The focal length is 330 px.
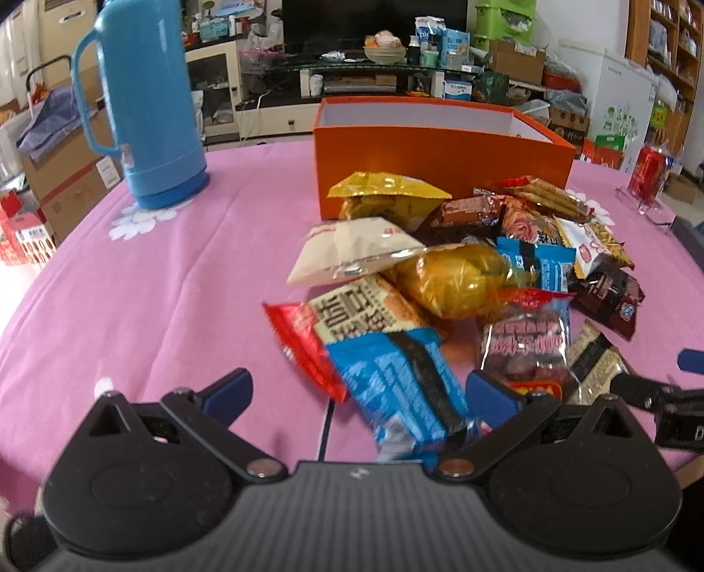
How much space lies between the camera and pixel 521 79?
1.337 meters

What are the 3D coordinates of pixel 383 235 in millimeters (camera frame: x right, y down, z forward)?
(15, -39, 223)

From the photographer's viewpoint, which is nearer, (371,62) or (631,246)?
(631,246)

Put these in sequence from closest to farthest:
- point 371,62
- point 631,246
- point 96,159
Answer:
point 631,246
point 96,159
point 371,62

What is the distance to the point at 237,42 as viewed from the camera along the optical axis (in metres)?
1.203

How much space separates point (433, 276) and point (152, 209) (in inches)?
15.80

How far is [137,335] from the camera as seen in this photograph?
0.227 metres

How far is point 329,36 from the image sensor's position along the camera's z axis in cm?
137.2

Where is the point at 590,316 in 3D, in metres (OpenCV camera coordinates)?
(0.204, 0.021, 0.241)

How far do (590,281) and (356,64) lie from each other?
1.577m

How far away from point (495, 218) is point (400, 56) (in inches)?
58.58

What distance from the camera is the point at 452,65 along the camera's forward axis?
50.86 inches

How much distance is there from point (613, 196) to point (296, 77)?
1.593 m

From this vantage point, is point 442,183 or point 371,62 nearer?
point 442,183

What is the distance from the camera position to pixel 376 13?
1267mm

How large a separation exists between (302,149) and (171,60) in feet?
0.883

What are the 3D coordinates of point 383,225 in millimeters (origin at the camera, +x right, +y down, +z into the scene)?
(15, -48, 231)

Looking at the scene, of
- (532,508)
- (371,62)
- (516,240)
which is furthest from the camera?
(371,62)

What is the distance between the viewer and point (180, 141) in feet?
1.158

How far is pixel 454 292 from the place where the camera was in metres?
0.192

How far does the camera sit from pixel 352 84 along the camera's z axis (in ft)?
4.579

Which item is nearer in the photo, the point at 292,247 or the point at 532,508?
the point at 532,508

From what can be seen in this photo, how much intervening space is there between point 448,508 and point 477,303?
0.526 feet
